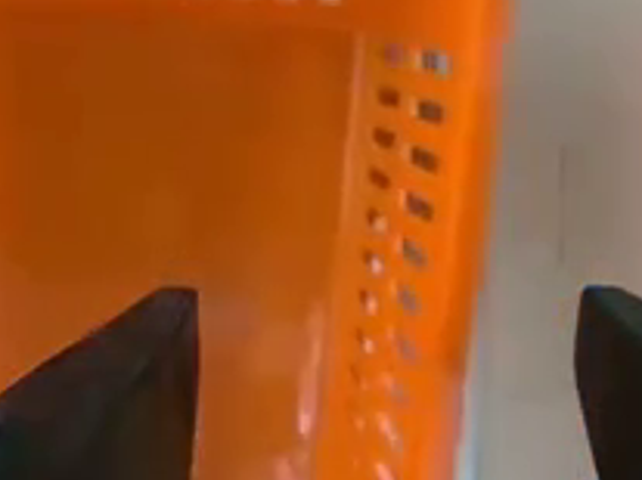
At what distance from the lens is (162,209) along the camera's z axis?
19.3cm

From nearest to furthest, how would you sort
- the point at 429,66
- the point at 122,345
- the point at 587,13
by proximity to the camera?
the point at 122,345
the point at 429,66
the point at 587,13

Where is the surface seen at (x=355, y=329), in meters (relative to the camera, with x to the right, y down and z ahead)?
(0.006, 0.016, 0.186)

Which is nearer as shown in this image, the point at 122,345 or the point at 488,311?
the point at 122,345

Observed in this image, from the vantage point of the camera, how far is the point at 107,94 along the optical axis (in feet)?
0.613

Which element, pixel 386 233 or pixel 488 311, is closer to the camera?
pixel 386 233

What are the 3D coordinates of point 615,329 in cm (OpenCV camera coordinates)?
(2.7, 0.8, 9.3)

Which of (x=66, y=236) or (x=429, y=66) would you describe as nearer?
(x=429, y=66)

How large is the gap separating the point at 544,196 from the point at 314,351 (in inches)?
2.17

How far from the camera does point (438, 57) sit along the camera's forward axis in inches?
5.61

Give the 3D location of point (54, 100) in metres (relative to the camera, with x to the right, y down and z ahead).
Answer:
(-0.050, -0.026, 0.187)

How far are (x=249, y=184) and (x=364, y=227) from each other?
2.4 cm

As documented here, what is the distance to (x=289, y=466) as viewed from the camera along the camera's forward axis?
8.12 inches

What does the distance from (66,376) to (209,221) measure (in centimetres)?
11.3

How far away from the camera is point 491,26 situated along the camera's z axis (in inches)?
4.88

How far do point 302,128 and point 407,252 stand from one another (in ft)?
0.142

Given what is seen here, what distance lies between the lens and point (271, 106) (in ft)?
0.617

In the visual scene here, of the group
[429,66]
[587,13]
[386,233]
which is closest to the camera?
[429,66]

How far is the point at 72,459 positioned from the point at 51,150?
0.430 ft

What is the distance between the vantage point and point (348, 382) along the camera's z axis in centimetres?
18.9

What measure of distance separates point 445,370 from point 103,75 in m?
0.089

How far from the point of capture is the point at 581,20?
0.194 meters

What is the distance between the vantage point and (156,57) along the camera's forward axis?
18.5cm
